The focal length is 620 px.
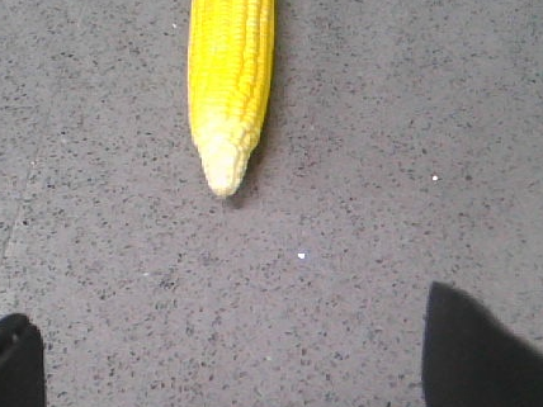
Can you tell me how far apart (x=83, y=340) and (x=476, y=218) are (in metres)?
0.20

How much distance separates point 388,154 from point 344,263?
0.07 meters

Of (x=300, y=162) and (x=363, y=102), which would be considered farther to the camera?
(x=363, y=102)

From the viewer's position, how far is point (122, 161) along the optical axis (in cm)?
34.1

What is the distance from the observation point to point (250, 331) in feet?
0.95

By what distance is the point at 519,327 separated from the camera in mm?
298

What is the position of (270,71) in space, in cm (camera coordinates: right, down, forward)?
(0.0, -8.1, 38.2)

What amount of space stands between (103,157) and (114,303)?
3.49 inches

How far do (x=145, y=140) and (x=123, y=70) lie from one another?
5.8cm

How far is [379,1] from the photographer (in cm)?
42.0

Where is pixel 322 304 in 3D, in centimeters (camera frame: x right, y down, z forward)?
(2.4, 4.8, 29.9)

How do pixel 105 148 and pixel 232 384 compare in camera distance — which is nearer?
pixel 232 384

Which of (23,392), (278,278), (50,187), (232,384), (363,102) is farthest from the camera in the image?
(363,102)

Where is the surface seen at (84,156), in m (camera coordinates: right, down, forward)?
(-0.104, -0.026, 0.341)

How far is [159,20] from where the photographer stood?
40.4 centimetres

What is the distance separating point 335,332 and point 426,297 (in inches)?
1.88

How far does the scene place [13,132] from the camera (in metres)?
0.35

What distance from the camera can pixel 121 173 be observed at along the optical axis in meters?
0.34

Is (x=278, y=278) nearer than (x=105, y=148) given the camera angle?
Yes

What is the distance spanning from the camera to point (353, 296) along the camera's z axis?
30.3cm

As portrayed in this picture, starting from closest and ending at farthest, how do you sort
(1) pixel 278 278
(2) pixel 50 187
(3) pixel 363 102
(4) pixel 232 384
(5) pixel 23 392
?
(5) pixel 23 392, (4) pixel 232 384, (1) pixel 278 278, (2) pixel 50 187, (3) pixel 363 102

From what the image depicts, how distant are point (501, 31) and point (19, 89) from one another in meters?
0.30

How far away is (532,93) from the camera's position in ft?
1.24
